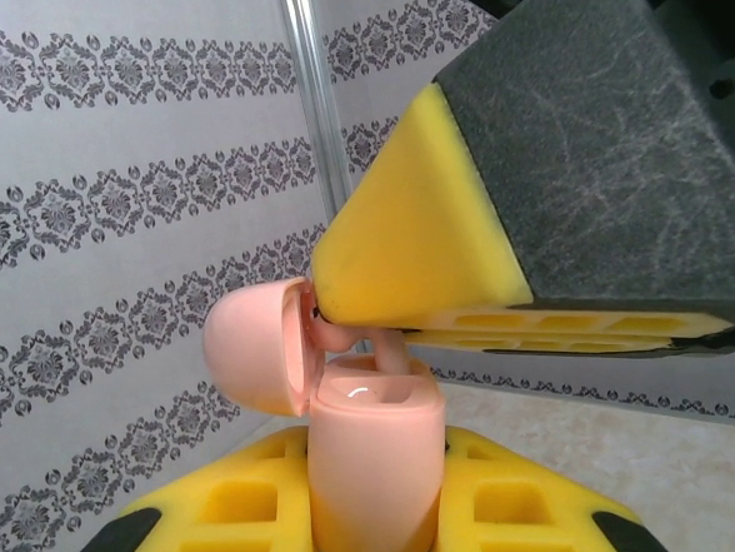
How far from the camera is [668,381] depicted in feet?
1.972

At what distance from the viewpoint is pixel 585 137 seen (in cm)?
6.3

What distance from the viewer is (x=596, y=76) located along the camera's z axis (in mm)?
64

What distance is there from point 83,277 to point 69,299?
26 millimetres

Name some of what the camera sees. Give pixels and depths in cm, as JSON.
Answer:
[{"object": "earbud", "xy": [383, 347], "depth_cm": 8.6}, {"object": "pale pink charging case", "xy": [370, 500], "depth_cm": 6.7}]

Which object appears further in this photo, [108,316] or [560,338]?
[108,316]

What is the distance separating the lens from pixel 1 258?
0.446 m

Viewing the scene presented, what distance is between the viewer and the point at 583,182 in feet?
0.202

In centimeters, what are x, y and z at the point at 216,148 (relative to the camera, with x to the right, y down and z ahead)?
(-19.3, -16.3, 63.0)

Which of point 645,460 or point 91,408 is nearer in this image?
point 645,460

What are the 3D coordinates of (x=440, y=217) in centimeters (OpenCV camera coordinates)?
(1.0, -0.8, 6.8)

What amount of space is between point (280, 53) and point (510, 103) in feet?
2.395

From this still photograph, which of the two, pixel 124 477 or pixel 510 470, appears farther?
pixel 124 477

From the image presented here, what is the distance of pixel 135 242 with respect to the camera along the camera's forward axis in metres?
0.545

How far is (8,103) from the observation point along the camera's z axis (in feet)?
1.478

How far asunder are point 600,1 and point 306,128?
0.732m

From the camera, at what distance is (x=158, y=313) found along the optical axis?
567 mm

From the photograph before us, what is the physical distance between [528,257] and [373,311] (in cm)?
2.7
